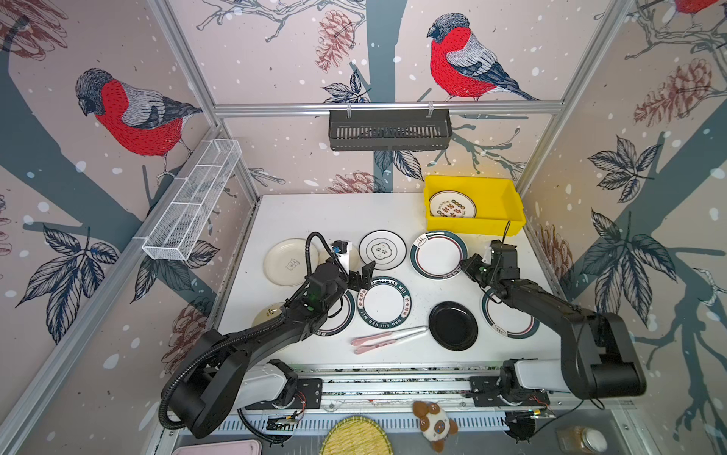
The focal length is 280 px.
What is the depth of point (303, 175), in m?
1.224
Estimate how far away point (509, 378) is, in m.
0.663
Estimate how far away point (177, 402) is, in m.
0.415
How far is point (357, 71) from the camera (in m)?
0.910
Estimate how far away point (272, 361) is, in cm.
66.2
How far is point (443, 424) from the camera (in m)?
0.673
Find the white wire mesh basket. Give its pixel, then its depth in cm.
(193, 194), 82.2 cm
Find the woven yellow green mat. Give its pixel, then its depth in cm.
(352, 431), 68.1 cm
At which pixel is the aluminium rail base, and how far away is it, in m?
(389, 394), 0.754 m
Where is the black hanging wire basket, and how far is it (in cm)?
(350, 133), 96.7 cm
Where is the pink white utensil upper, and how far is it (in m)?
(355, 341), 0.821 m
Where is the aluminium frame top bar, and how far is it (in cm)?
(326, 112), 94.4 cm
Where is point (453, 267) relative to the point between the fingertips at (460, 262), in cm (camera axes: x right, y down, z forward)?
-2.2, 1.9, 1.3
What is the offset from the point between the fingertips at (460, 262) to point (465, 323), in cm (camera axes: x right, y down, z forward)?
-0.8, 18.4, -6.9
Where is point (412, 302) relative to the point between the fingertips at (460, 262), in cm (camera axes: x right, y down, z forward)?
-16.6, 12.7, -2.7
